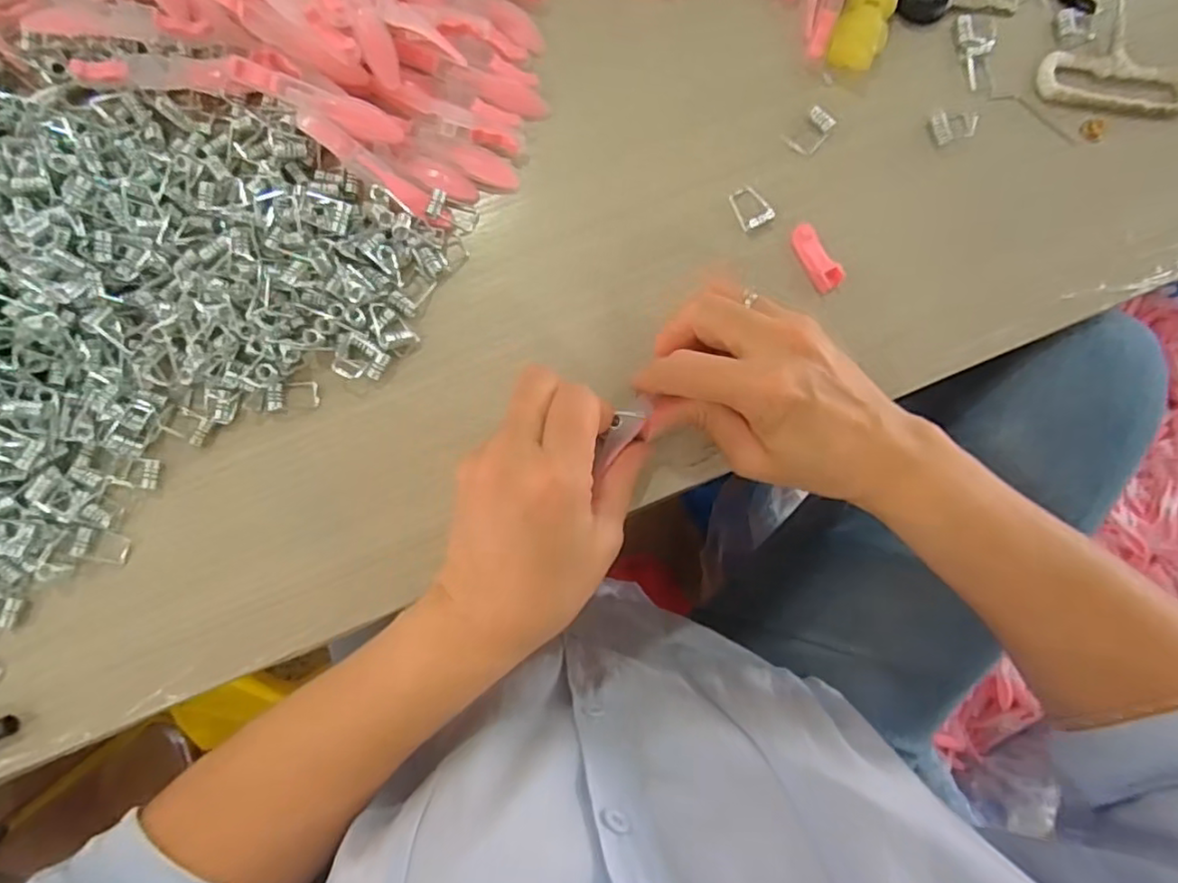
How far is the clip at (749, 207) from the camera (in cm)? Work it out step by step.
Edge pixels: (741, 187), (761, 228)
Real size ≈ 2.3 cm
Apparent size = √((761 - 741)² + (228 - 187)²) = 46 px
Focal length ≈ 640 px
Distance from the camera = focal length · real size / apparent size = 640 · 2.3 / 46 = 32.0 cm
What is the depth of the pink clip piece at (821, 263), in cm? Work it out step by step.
Edge pixels: (793, 229), (836, 288)
Real size ≈ 3.7 cm
Apparent size = √((836 - 793)² + (288 - 229)²) = 73 px
Distance from the camera = focal length · real size / apparent size = 640 · 3.7 / 73 = 32.4 cm
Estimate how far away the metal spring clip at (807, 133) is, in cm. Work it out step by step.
Edge pixels: (829, 111), (793, 152)
Real size ≈ 2.7 cm
Apparent size = √((829 - 793)² + (152 - 111)²) = 55 px
Distance from the camera = focal length · real size / apparent size = 640 · 2.7 / 55 = 31.4 cm
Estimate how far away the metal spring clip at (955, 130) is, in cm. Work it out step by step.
Edge pixels: (929, 135), (979, 116)
Real size ≈ 2.8 cm
Apparent size = √((979 - 929)² + (135 - 116)²) = 53 px
Distance from the camera = focal length · real size / apparent size = 640 · 2.8 / 53 = 33.8 cm
